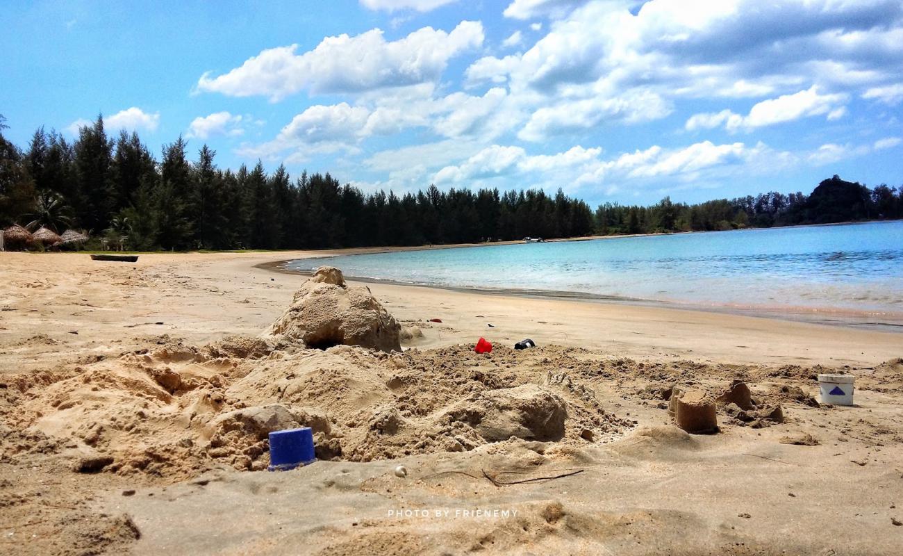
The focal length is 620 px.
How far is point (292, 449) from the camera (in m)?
3.16
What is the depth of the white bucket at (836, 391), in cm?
465.6
